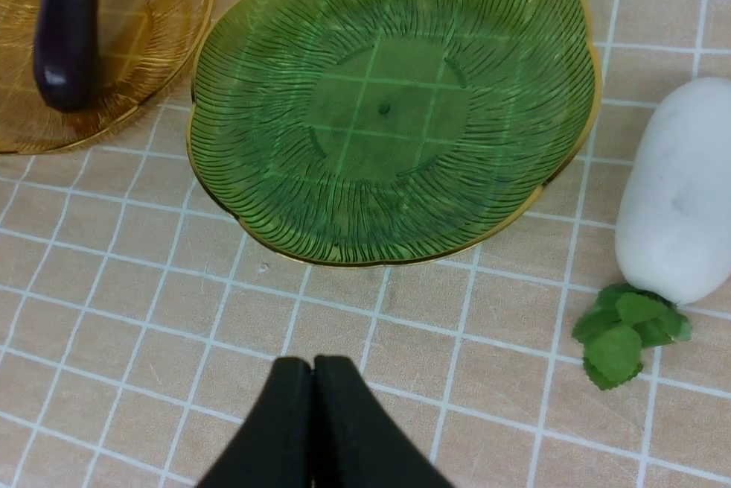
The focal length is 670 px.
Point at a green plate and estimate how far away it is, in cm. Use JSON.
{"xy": [396, 83], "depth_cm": 43.4}
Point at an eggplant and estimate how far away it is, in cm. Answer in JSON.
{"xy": [65, 36], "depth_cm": 47.0}
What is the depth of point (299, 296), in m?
0.40
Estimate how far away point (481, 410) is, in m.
0.35
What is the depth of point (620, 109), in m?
0.39
